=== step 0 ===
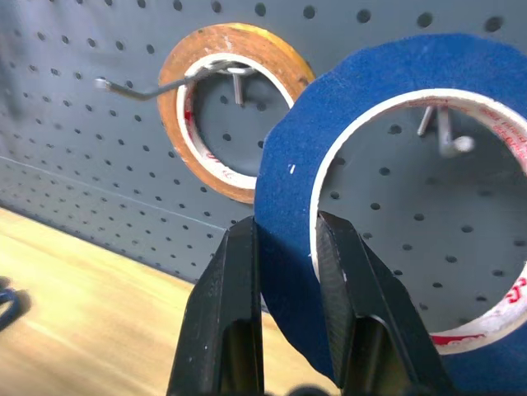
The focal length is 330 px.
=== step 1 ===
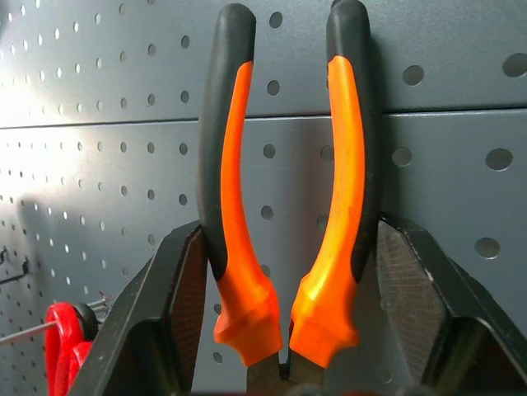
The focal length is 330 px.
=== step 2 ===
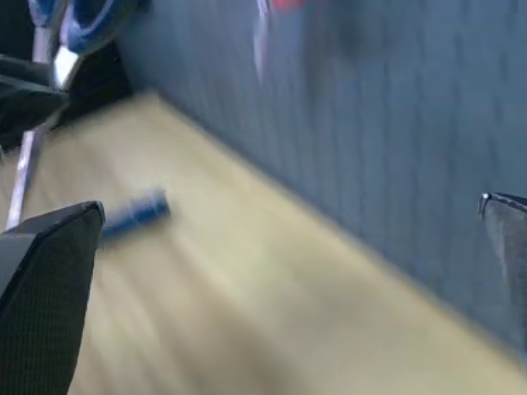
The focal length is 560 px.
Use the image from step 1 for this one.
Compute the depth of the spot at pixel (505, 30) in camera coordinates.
The spot at pixel (505, 30) sits about 8.5 cm away.

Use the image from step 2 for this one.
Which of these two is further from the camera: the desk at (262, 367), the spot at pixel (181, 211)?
The spot at pixel (181, 211) is further away.

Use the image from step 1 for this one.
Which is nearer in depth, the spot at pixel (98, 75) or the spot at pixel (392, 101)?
The spot at pixel (392, 101).

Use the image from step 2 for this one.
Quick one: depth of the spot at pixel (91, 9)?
Close to 20.1 cm.

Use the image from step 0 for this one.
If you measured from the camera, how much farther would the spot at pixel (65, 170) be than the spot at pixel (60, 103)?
Roughly 5.8 cm.

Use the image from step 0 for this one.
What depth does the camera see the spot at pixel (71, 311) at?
It's roughly 31.5 cm from the lens.

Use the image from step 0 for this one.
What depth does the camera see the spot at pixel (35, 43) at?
Looks like 23.1 cm.

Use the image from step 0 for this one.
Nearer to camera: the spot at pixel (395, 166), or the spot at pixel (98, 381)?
The spot at pixel (395, 166) is nearer the lens.

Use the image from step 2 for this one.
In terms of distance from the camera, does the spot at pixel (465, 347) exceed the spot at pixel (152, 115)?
No.

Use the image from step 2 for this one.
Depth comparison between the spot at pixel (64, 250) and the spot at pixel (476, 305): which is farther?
My answer is the spot at pixel (476, 305).

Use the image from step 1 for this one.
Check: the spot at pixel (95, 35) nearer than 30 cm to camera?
Yes.

